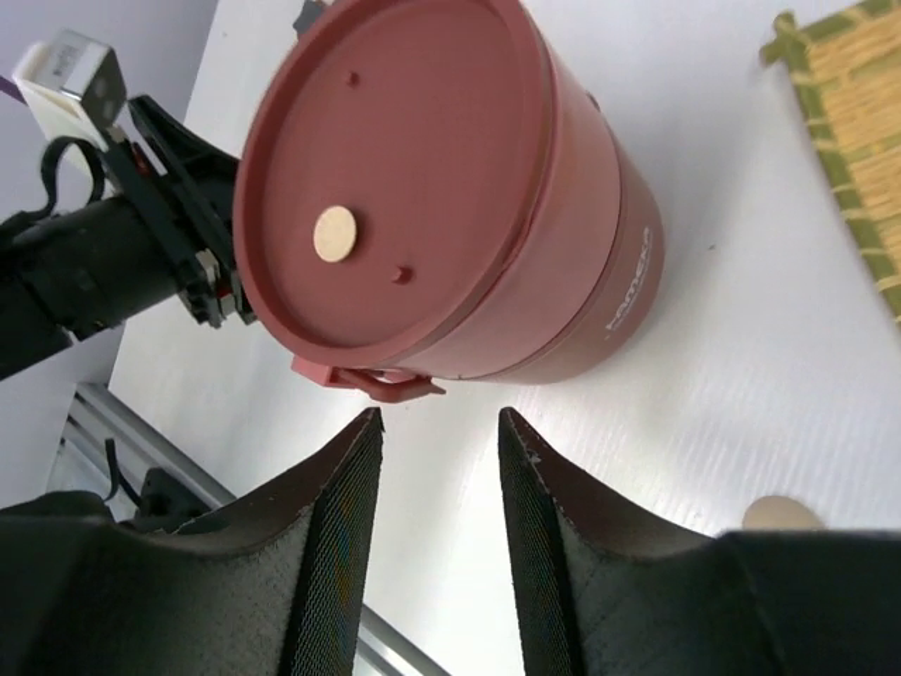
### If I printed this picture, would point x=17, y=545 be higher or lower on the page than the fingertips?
lower

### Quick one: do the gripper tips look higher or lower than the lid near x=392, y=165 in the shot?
lower

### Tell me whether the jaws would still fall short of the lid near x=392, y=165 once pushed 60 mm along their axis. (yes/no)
yes

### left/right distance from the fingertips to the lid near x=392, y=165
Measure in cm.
left 1.7

